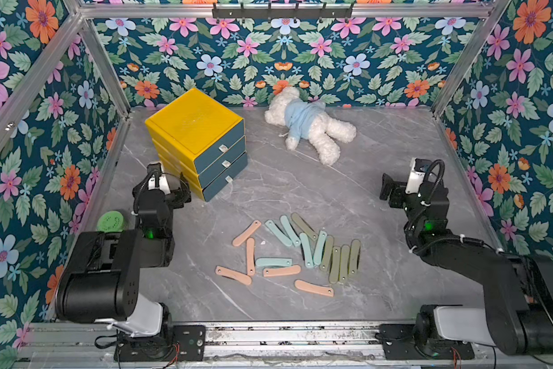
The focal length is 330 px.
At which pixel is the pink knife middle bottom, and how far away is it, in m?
(267, 272), 0.849 m
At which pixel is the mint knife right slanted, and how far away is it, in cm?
(321, 243), 89.6 cm
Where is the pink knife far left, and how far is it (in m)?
(224, 271), 0.853 m
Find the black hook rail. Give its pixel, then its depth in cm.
(242, 13), 93.6 cm
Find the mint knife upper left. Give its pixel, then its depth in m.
(276, 231), 0.922 m
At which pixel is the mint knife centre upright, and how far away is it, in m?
(308, 259), 0.870 m
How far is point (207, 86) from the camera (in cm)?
118.4
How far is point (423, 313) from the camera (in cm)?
68.8
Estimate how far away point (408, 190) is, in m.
0.81
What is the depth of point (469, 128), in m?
1.09
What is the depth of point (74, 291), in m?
0.45
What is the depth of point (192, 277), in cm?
85.3
